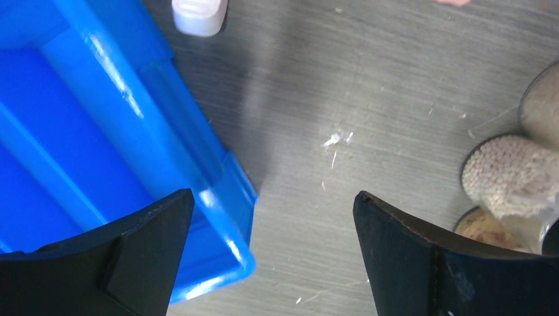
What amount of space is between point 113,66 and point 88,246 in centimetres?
8.7

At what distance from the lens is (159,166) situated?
0.242 meters

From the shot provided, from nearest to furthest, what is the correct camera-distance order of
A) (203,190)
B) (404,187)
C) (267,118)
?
(203,190) → (267,118) → (404,187)

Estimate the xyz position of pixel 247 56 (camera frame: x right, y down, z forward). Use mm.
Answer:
(-21, -76, 206)

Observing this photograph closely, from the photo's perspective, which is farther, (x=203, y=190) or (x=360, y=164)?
(x=360, y=164)

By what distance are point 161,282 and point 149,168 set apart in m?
0.152

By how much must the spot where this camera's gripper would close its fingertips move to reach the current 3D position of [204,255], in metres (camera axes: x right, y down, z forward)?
(-0.048, 0.049, 0.053)

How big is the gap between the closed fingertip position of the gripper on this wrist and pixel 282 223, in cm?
12.5

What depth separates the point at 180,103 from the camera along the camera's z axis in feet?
0.581

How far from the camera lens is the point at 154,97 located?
140 mm

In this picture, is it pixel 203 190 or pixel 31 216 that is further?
pixel 31 216

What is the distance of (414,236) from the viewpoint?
85 mm

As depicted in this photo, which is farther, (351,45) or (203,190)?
(351,45)

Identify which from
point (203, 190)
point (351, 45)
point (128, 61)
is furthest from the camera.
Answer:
point (351, 45)

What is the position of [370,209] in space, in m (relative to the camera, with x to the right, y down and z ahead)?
(0.040, 0.020, 0.121)

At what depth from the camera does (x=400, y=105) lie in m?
0.219

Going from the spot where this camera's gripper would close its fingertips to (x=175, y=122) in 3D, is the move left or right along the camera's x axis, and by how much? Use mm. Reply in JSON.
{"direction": "left", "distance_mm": 51}

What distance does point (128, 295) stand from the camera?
0.088 metres

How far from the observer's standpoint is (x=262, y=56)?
20.6cm

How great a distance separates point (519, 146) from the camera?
0.207 m

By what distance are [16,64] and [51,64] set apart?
0.080ft

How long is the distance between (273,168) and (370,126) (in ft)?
0.283

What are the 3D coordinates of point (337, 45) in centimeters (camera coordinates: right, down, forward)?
(4.4, -8.2, 20.2)

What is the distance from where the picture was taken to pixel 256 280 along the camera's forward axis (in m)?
0.299

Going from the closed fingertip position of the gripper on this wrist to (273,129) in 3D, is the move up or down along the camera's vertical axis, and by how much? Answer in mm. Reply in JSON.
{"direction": "up", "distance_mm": 44}

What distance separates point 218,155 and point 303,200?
9.3cm
